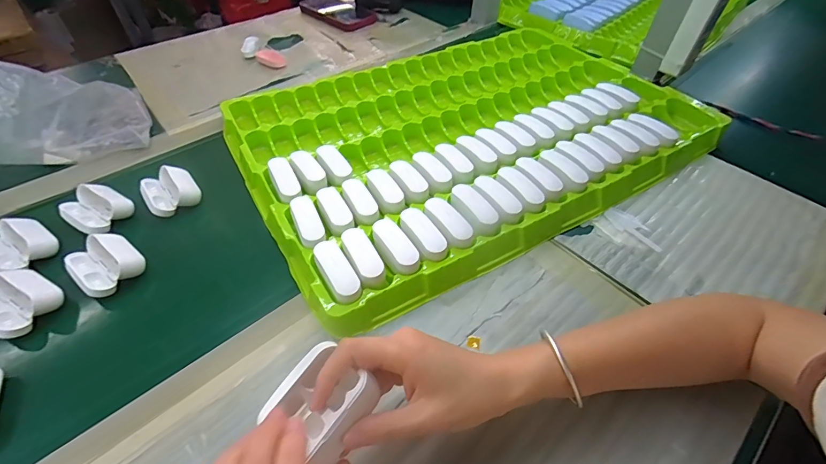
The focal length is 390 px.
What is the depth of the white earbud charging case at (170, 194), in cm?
44.7
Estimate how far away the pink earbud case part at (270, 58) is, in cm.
66.7
